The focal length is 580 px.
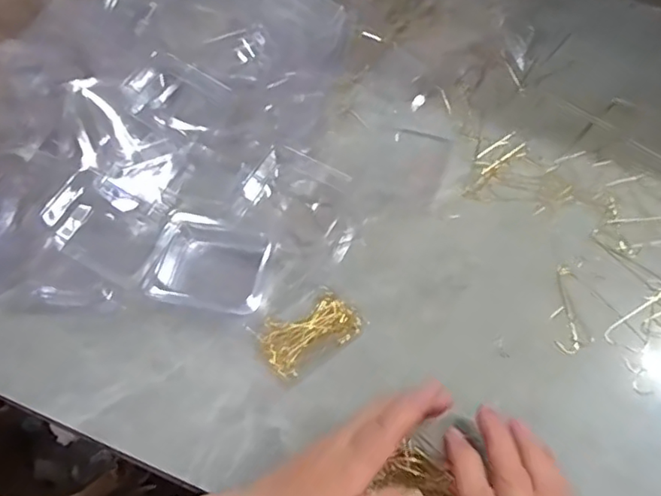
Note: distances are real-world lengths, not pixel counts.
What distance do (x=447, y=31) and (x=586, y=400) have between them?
36.1cm

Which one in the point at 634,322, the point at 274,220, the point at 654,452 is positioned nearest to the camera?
the point at 654,452

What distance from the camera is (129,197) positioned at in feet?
1.608

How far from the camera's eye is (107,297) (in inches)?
17.77

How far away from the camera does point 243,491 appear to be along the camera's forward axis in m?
0.342

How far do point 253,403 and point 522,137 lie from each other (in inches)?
12.25

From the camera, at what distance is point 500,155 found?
48.6 centimetres

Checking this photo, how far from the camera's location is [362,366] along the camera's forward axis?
16.02 inches

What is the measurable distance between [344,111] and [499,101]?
138mm

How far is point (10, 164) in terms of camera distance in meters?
0.500

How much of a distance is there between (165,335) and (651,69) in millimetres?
485

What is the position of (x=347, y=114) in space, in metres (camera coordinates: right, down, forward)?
(0.015, -0.120, 0.523)

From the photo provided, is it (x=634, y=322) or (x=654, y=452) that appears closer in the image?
(x=654, y=452)

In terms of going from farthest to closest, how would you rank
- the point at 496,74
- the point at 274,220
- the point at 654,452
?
the point at 496,74 → the point at 274,220 → the point at 654,452

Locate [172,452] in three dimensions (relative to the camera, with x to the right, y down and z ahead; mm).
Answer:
(-108, 140, 394)

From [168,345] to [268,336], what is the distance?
0.077 metres

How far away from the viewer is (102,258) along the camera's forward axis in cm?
48.1

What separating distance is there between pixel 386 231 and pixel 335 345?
102 millimetres

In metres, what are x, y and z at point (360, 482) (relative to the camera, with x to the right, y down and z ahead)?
(0.016, 0.127, 0.312)

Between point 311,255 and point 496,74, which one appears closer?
point 311,255

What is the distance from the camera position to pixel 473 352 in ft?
1.330

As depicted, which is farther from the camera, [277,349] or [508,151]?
[508,151]

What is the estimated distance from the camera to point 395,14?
0.570 meters
